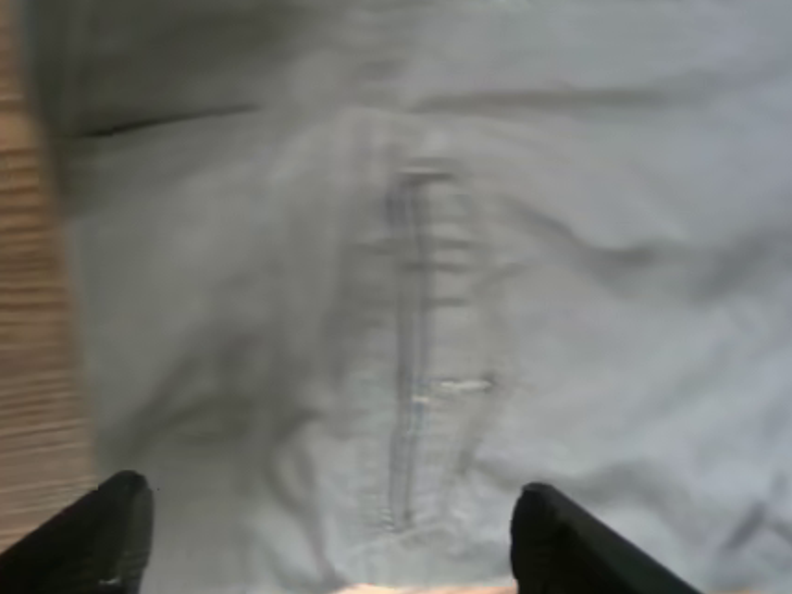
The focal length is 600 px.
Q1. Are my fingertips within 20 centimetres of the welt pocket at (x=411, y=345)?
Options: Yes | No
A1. Yes

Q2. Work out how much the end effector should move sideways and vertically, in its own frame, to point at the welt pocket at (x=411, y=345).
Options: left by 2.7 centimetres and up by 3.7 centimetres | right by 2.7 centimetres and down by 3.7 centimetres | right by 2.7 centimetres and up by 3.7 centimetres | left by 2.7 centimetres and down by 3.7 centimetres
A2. right by 2.7 centimetres and down by 3.7 centimetres

